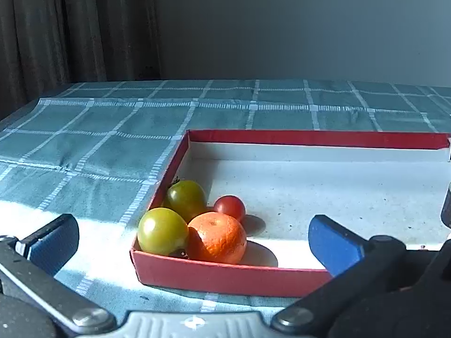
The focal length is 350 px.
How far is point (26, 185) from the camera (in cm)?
34.6
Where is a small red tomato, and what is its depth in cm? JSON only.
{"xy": [227, 203], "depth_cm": 27.0}
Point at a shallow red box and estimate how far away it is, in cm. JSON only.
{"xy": [379, 182], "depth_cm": 30.9}
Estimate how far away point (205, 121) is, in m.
0.481
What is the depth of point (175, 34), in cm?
131.4
